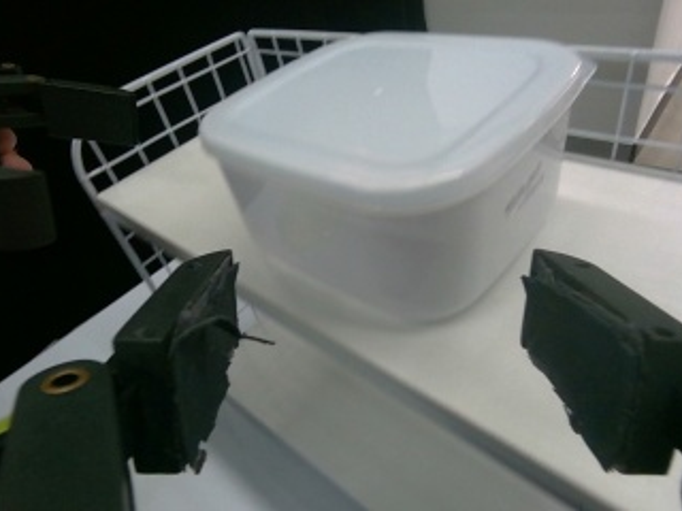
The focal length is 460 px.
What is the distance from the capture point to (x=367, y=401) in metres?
0.358

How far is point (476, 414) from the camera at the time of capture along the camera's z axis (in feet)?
0.450

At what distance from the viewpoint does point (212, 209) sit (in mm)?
255

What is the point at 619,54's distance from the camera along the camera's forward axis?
19.3cm

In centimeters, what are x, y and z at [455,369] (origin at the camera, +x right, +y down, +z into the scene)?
(3.7, 3.7, 15.0)

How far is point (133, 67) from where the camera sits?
3.608 feet

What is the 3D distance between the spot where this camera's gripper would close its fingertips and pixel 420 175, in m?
0.034

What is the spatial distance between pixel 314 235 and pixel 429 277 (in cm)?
4.5

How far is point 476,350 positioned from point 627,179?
4.65 inches

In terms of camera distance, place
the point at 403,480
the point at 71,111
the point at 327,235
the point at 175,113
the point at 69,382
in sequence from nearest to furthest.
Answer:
1. the point at 69,382
2. the point at 327,235
3. the point at 71,111
4. the point at 403,480
5. the point at 175,113

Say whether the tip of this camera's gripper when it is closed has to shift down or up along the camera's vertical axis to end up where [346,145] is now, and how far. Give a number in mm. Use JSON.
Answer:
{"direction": "up", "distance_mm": 42}

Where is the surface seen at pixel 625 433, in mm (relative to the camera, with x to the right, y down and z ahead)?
(43, 27, 70)

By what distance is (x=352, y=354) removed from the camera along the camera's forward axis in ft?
0.538

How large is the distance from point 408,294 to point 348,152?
52mm

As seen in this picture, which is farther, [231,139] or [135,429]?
[231,139]

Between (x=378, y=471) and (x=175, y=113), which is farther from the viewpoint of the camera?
(x=175, y=113)

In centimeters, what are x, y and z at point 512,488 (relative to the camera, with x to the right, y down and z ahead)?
(10.8, 14.8, 29.1)

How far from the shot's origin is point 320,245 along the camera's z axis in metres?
0.171

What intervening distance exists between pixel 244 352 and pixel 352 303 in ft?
0.873

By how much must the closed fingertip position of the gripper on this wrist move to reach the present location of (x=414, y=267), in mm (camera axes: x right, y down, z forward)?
(14, -3, 35)

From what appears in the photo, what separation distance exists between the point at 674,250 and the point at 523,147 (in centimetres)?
8.2

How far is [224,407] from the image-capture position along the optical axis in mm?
398

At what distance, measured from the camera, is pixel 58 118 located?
0.203m

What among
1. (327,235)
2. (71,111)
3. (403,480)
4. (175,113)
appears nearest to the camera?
(327,235)

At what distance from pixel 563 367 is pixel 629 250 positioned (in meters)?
0.117

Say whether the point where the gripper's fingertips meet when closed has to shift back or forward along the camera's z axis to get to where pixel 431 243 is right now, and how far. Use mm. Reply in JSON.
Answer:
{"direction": "forward", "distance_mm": 29}

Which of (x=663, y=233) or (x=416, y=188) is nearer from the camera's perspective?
(x=416, y=188)
